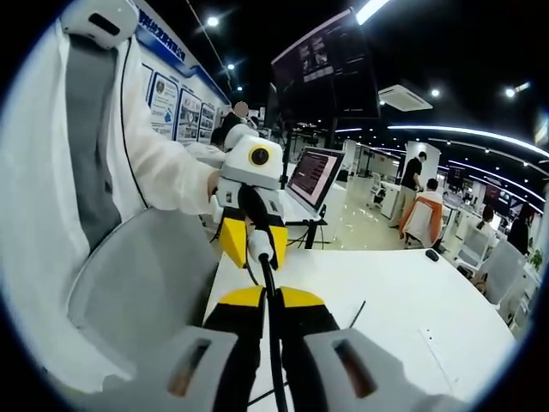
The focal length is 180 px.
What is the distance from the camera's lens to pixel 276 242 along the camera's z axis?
0.19 metres

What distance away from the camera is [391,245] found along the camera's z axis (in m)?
2.50

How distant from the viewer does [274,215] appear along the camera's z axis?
0.22 m

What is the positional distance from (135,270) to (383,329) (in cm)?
57.5

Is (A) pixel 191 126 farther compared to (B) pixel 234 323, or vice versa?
(A) pixel 191 126

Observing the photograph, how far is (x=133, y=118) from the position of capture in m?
0.25

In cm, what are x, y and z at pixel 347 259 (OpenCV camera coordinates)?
(28.7, 20.9, 65.0)

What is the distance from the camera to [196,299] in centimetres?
37.3

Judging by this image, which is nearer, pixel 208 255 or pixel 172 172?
pixel 172 172

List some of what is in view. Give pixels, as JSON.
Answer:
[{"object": "cable", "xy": [269, 283]}]

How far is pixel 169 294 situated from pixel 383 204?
4.68m

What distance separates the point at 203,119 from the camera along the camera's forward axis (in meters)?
2.90

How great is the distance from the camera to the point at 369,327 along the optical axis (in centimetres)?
34.0

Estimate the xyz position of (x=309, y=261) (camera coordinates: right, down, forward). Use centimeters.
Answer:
(12.2, 19.6, 61.8)

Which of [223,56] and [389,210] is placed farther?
[389,210]

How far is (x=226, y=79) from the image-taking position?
301.8cm

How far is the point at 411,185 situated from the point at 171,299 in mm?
3774

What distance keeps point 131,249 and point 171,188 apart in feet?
0.46
